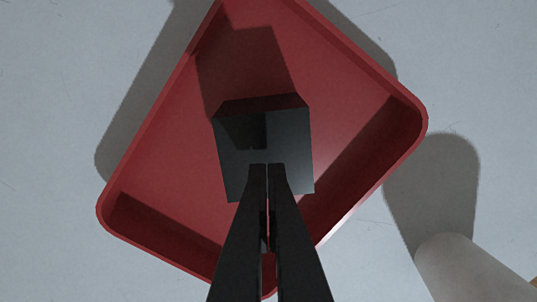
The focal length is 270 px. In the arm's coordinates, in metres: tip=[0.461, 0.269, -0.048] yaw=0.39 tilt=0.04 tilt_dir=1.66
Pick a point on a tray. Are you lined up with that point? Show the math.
Tray: at (248, 64)
Where the gripper would land: (266, 163)
Gap right in the picture ≈ -0.010 m
Gap up in the picture ≈ 0.049 m
Picture right, in the arm's axes = (cos(yaw), sin(yaw)) = (cos(0.39), sin(0.39)) = (0.925, 0.380)
Picture up, in the arm's axes = (-sin(yaw), cos(yaw)) = (-0.380, 0.925)
Move = gap right × picture right + gap up × picture up = -0.010 × (0.925, 0.380) + 0.049 × (-0.380, 0.925) = (-0.028, 0.042) m
Target = tip + move = (0.461, 0.269) + (-0.028, 0.042) = (0.433, 0.311) m
Length of the move = √((-0.028)² + 0.042²) = 0.050 m
Lined up (within 0.02 m)? 0.050 ≥ 0.02, so no
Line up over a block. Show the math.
Block: at (264, 140)
Where the gripper would land: (266, 163)
Gap right in the picture ≈ 0.000 m
Gap up in the picture ≈ 0.013 m
Picture right, in the arm's axes = (cos(yaw), sin(yaw)) = (cos(0.39), sin(0.39)) = (0.925, 0.380)
Picture up, in the arm's axes = (-sin(yaw), cos(yaw)) = (-0.380, 0.925)
Move = gap right × picture right + gap up × picture up = 0.000 × (0.925, 0.380) + 0.013 × (-0.380, 0.925) = (-0.005, 0.012) m
Target = tip + move = (0.461, 0.269) + (-0.005, 0.012) = (0.456, 0.281) m
Length of the move = √((-0.005)² + 0.012²) = 0.013 m
Already lined up (within 0.02 m)? 0.013 < 0.02, so yes
